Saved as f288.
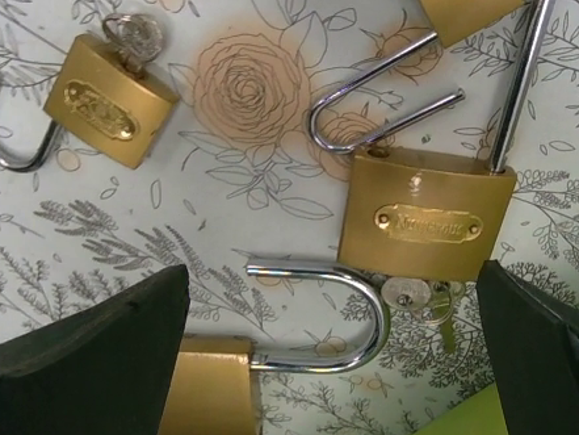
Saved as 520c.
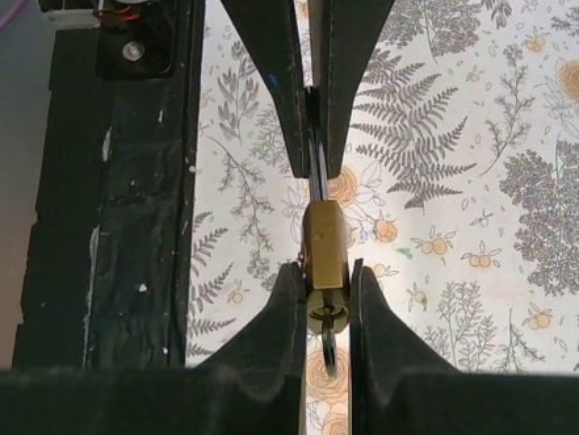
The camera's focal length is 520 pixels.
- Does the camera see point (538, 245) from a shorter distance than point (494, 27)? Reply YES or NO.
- YES
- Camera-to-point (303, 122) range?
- 156 mm
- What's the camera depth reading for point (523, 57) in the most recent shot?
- 437 mm
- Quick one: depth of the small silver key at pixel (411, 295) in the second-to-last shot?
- 202 mm
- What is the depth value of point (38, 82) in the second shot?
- 483 mm
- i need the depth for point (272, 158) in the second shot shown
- 434 mm
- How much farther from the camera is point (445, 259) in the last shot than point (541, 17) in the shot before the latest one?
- 243 mm
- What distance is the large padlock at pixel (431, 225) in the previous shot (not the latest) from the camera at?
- 176 mm
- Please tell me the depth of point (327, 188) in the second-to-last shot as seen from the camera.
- 194 mm
